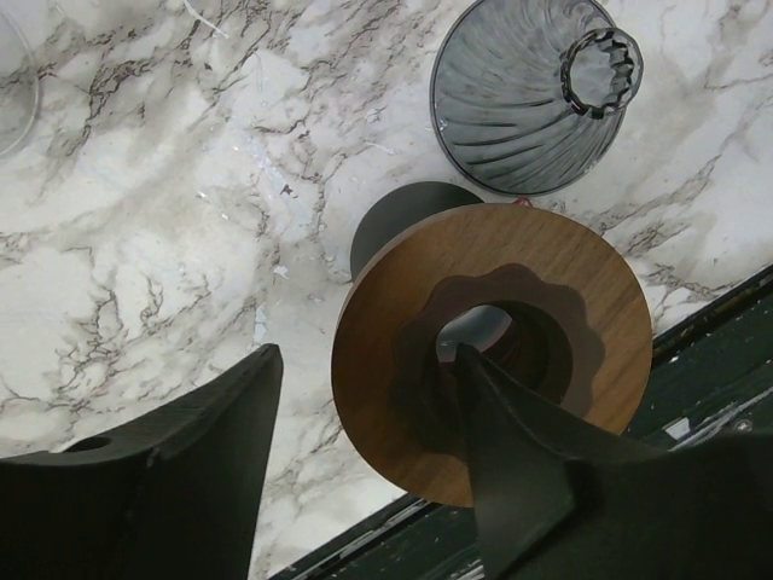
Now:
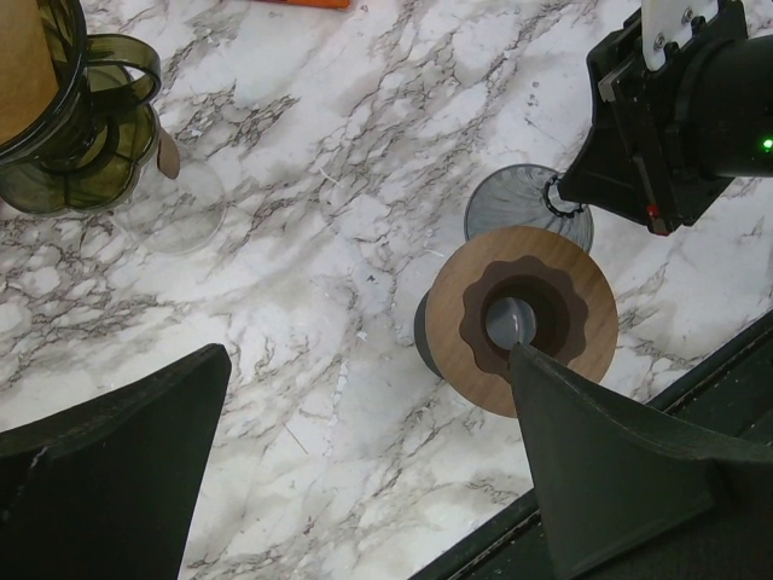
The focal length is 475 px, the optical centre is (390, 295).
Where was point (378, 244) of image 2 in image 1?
[293, 136]
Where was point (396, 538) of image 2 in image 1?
[341, 490]
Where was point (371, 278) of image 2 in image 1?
[287, 189]
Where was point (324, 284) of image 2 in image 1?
[218, 201]
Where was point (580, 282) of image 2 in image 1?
[598, 306]
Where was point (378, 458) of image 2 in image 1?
[314, 415]
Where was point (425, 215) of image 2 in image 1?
[364, 86]
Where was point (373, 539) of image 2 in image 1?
[315, 492]
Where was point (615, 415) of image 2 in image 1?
on the gripper
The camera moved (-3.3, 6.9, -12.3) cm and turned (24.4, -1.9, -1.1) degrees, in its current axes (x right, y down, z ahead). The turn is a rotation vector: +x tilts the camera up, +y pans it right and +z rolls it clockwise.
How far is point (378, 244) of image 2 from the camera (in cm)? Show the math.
In image 1: (293, 136)
Lens distortion: small
Without the rotation = (293, 136) rotated by (-24.4, 1.9, 1.1) degrees = (315, 343)
Shift in y = 343 - 244 = 99 px
Pixels from centre = 343 - 295 = 48 px
Depth = (focal length * move down - pixels from centre * move ahead) / shift = (475 * 6.9 - 48 * (-12.3)) / 99 = (3277.5 - (-590.4)) / 99 = 3867.9 / 99 = 39.1 cm
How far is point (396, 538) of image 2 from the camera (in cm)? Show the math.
In image 1: (341, 490)
Lens distortion: small
Without the rotation = (341, 490) rotated by (-24.4, 1.9, 1.1) degrees = (335, 796)
Shift in y = 796 - 538 = 258 px
Pixels from centre = 796 - 295 = 501 px
Depth = (focal length * move down - pixels from centre * move ahead) / shift = (475 * 6.9 - 501 * (-12.3)) / 258 = (3277.5 - (-6162.3)) / 258 = 9439.8 / 258 = 36.6 cm
